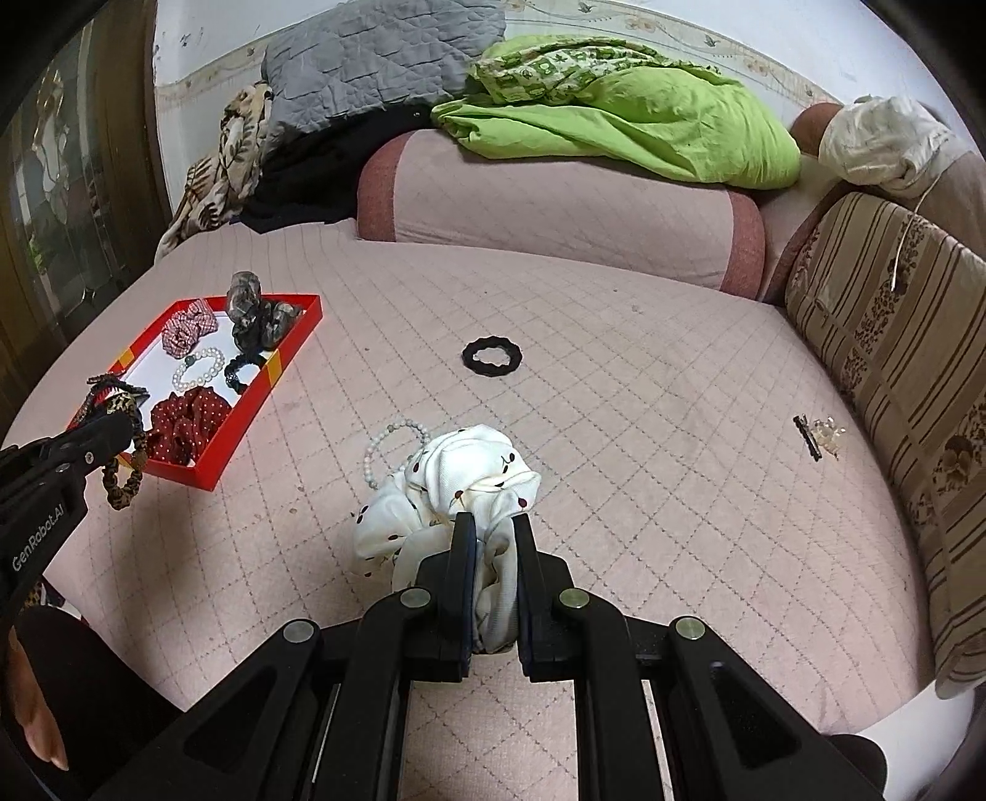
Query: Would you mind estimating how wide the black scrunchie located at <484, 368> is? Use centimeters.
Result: 6.0 cm
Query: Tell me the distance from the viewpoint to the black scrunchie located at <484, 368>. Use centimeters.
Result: 36.4 cm
